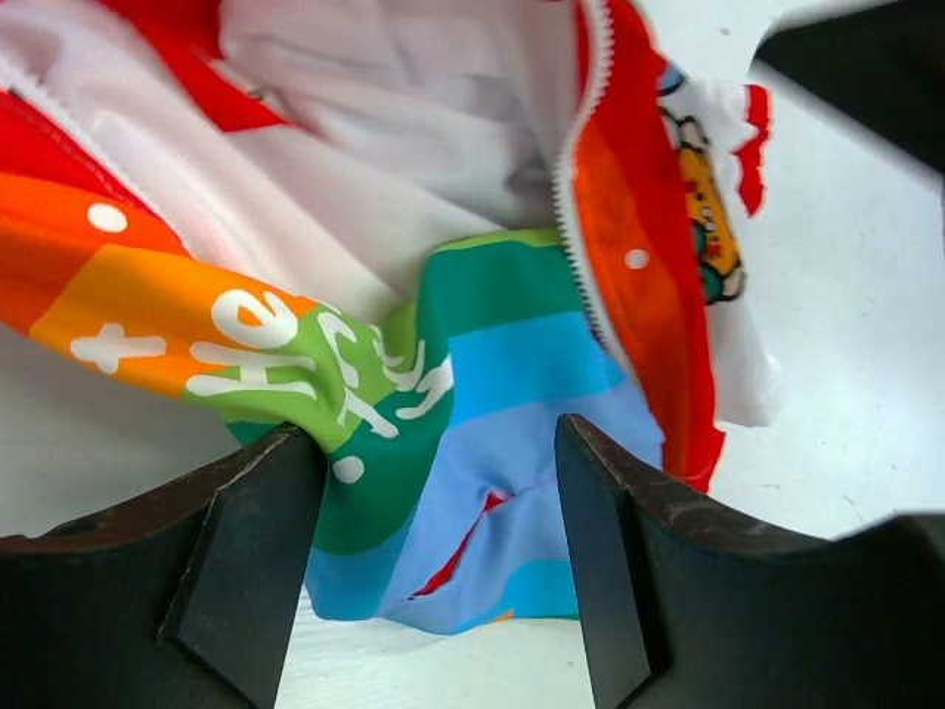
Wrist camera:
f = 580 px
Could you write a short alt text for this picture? Black gripper fingers reach around a crumpled, colourful zippered cloth item on a white surface.
How distant is the rainbow hem at x=489, y=443 from the gripper fingertips? Roughly is fine. Write numbers in words. ten centimetres
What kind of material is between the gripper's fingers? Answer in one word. Fabric
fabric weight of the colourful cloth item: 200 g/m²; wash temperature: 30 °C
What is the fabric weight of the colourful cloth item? 200 g/m²
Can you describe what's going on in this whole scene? A crumpled cloth item with a white zipper, a pale lining and bands of red, orange, green and blue lies on a speckled white surface. Two black gripper fingers reach in from the bottom of the view, around a bunched part of the fabric. Part of a cartoon print shows on the right, and a blurry dark shape hangs in the top right corner.
